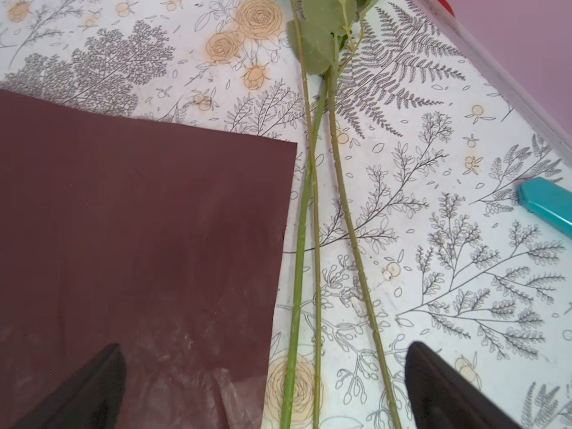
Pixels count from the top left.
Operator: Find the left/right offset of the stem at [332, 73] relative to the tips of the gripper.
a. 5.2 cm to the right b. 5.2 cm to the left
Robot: a.
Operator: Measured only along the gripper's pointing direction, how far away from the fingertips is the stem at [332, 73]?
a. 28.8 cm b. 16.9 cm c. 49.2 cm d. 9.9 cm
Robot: b.
